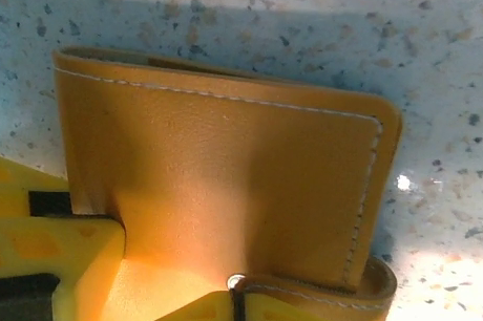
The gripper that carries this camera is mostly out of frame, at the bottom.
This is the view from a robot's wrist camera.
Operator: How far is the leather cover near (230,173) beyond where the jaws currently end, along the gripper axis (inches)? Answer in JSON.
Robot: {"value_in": 0.3}
